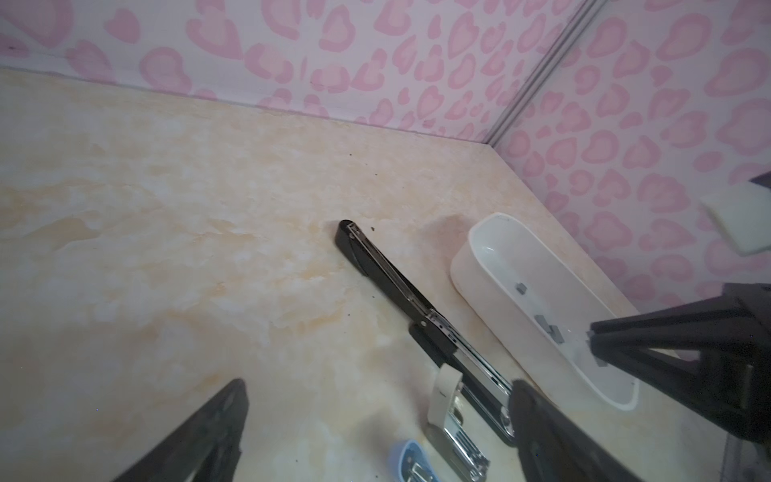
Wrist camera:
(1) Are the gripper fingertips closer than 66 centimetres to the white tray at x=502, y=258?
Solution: Yep
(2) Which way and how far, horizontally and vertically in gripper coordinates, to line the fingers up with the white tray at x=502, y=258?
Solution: Right by 21.8 centimetres / down by 14.0 centimetres
